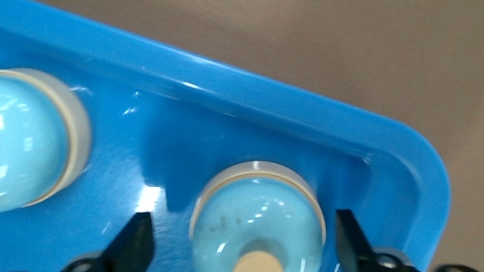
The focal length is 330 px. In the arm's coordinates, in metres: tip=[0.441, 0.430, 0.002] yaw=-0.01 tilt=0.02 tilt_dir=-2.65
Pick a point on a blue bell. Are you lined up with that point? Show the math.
Blue bell: at (257, 229)
Spot straight below the gripper: (244, 218)
Offset right in the image ~ 0.008 m
Offset up in the image ~ 0.012 m (measured parallel to the ground, though from here the point appears below the landing spot)
Image right, in the arm's axes = (cos(yaw), sin(yaw)) = (cos(-0.01), sin(-0.01)) = (1.000, -0.010)
Image up, in the arm's axes = (-sin(yaw), cos(yaw)) = (0.010, 1.000)
Move = offset right * image right + offset up * image up = 0.008 * (1.000, -0.010) + 0.012 * (0.010, 1.000) = (0.008, 0.012) m
Goal = tip + move = (0.441, 0.430) + (0.008, 0.012) = (0.449, 0.442) m
Length of the move = sqrt(0.008**2 + 0.012**2) = 0.014 m
Lined up (within 0.02 m)? 0.014 < 0.02, so yes
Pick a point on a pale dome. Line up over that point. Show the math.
Pale dome: at (27, 140)
Spot straight below the gripper: (244, 218)
Offset right in the image ~ -0.081 m
Offset up in the image ~ 0.048 m
Image right, in the arm's axes = (cos(yaw), sin(yaw)) = (cos(-0.01), sin(-0.01)) = (1.000, -0.010)
Image up, in the arm's axes = (-sin(yaw), cos(yaw)) = (0.010, 1.000)
Move = offset right * image right + offset up * image up = -0.081 * (1.000, -0.010) + 0.048 * (0.010, 1.000) = (-0.081, 0.049) m
Goal = tip + move = (0.441, 0.430) + (-0.081, 0.049) = (0.360, 0.479) m
Length of the move = sqrt((-0.081)**2 + 0.049**2) = 0.095 m
Lined up before the move (within 0.02 m)? 0.095 >= 0.02, so no
